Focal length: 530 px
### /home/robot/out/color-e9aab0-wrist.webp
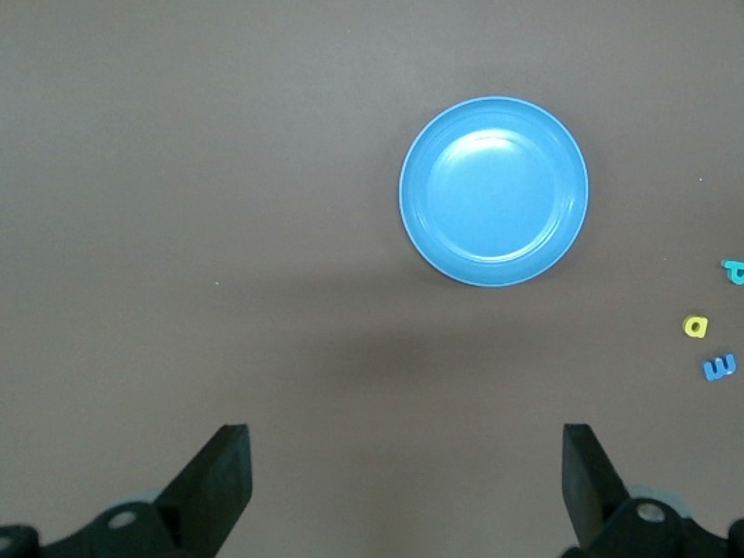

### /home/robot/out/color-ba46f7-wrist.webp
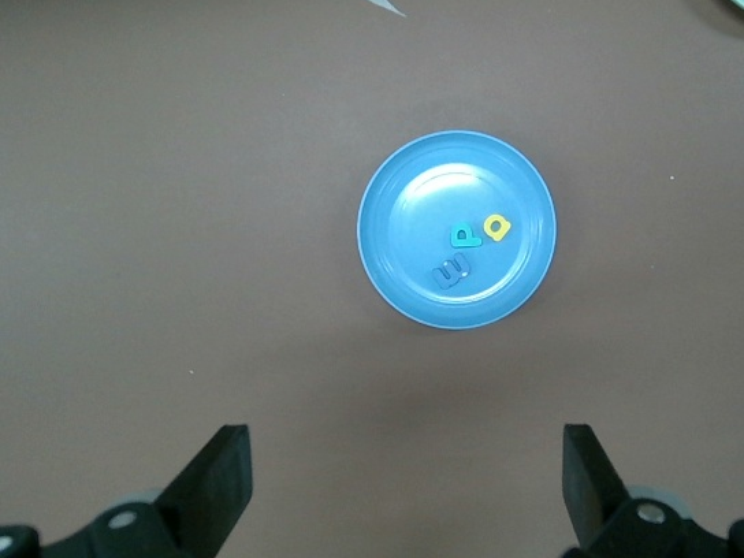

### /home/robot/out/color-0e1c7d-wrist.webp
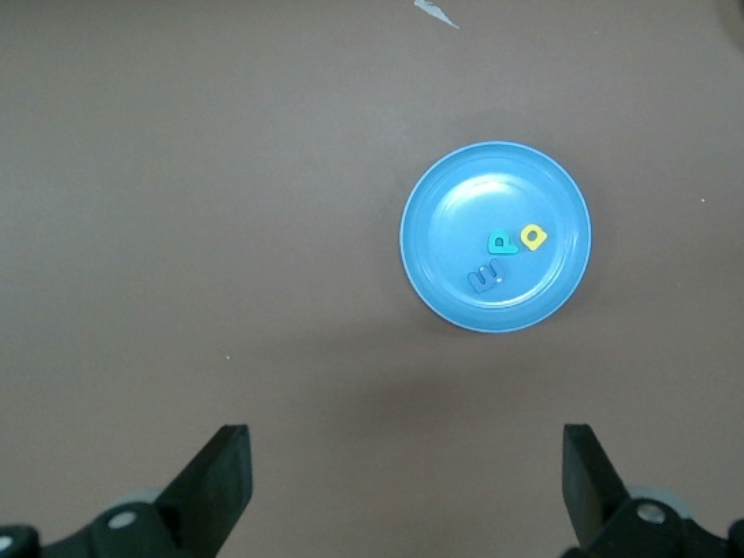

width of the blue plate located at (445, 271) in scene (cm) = 20
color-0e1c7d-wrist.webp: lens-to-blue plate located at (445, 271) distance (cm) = 56
